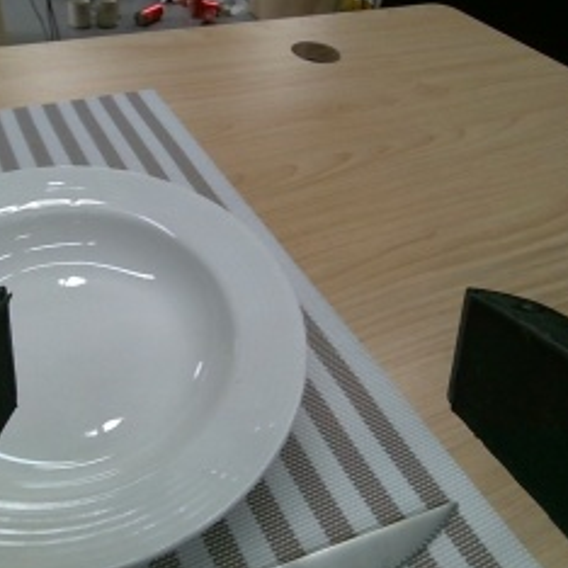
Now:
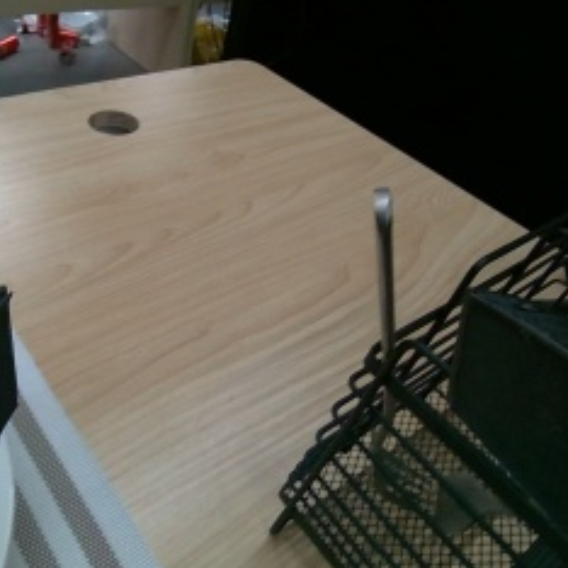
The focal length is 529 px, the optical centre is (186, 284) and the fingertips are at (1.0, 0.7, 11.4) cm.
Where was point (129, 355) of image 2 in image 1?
[363, 244]
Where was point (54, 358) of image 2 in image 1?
[293, 237]
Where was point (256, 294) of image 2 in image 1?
[479, 209]
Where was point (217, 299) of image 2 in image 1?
[441, 208]
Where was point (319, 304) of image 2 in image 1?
[547, 224]
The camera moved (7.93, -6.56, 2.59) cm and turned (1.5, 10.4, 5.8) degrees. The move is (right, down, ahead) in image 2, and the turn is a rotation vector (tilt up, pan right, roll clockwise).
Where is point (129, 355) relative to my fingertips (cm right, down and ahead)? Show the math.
Match in image 1: (363, 244)
Lens distortion: small
Without the rotation = (363, 244) rotated by (-1.5, -10.4, -5.8) degrees = (257, 247)
Parallax in x = 257 - 129 = 128 px
Pixels from centre = 257 - 186 = 71 px
Depth = (focal length · move right - pixels from centre · move ahead) / parallax = (529 · 7.93 - 71 · 2.59) / 128 = (4194.97 - 183.89) / 128 = 4011.08 / 128 = 31.3 cm
Right of the camera = (x - centre x) · depth / focal length = (129 - 186) · 31.3 / 529 = -3.4 cm
Down from the camera = (y - centre y) · depth / focal length = (355 - 284) · 31.3 / 529 = 4.2 cm
From the fingertips = (right, down, depth) - fingertips = (-3.4, 4.2, 31.3) - (1.0, 0.7, 11.4) = (-4.4, 3.5, 19.9) cm
Between the fingers? no
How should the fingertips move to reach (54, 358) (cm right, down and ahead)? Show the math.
Match in image 1: (293, 237)
Lens distortion: small
Without the rotation = (293, 237) rotated by (-1.5, -10.4, -5.8) degrees = (191, 246)
Parallax in x = 191 - 54 = 137 px
Pixels from centre = 191 - 186 = 5 px
Depth = (focal length · move right - pixels from centre · move ahead) / parallax = (529 · 7.93 - 5 · 2.59) / 137 = (4194.97 - 12.95) / 137 = 4182.02 / 137 = 30.5 cm
Right of the camera = (x - centre x) · depth / focal length = (54 - 186) · 30.5 / 529 = -7.6 cm
Down from the camera = (y - centre y) · depth / focal length = (358 - 284) · 30.5 / 529 = 4.3 cm
From the fingertips = (right, down, depth) - fingertips = (-7.6, 4.3, 30.5) - (1.0, 0.7, 11.4) = (-8.6, 3.6, 19.1) cm
Between the fingers? no
